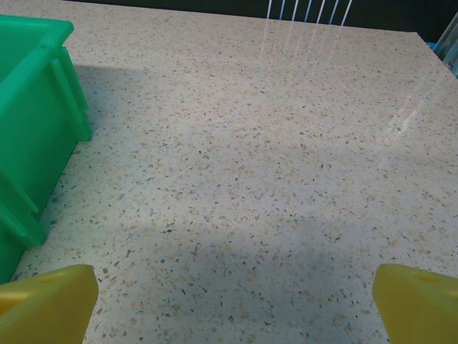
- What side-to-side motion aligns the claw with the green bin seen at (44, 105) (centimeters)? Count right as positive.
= -11.3
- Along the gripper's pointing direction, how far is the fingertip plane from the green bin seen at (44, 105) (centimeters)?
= 9.8
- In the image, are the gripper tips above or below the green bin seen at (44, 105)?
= below
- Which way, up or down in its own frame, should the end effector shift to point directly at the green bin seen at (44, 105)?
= up
